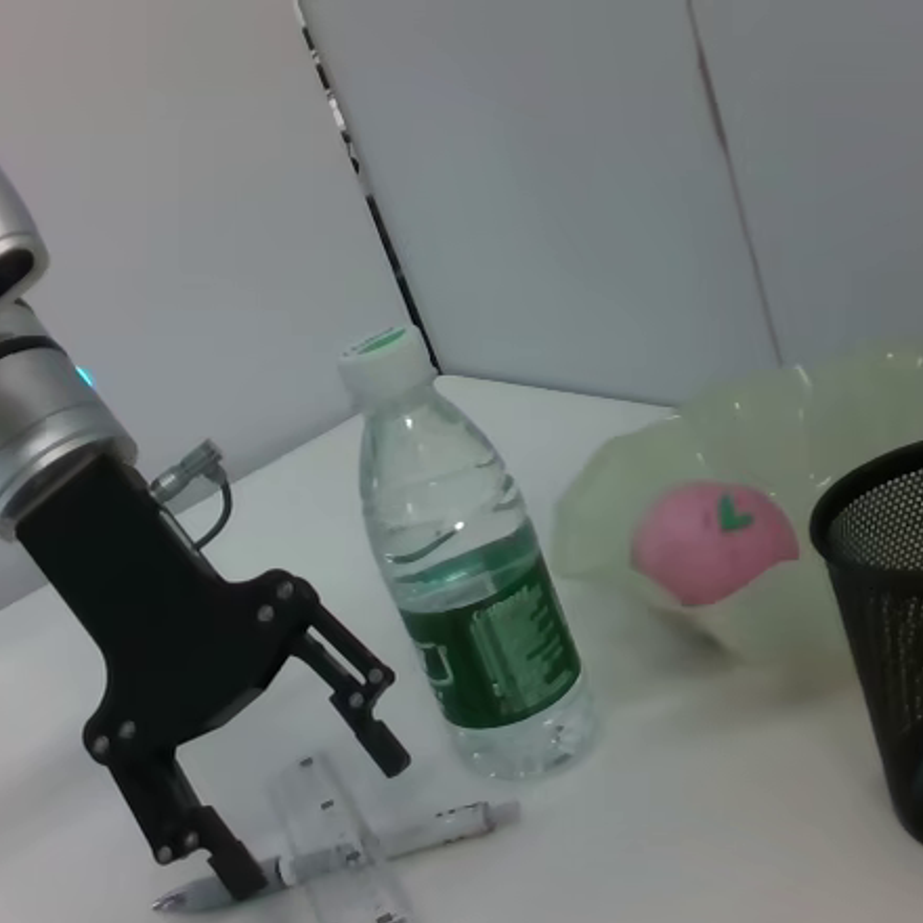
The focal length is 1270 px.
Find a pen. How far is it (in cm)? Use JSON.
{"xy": [473, 819], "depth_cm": 47.2}
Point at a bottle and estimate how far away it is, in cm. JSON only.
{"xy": [445, 514], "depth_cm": 45.1}
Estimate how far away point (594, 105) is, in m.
0.71
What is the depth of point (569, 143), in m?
0.75
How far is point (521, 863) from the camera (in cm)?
45.3
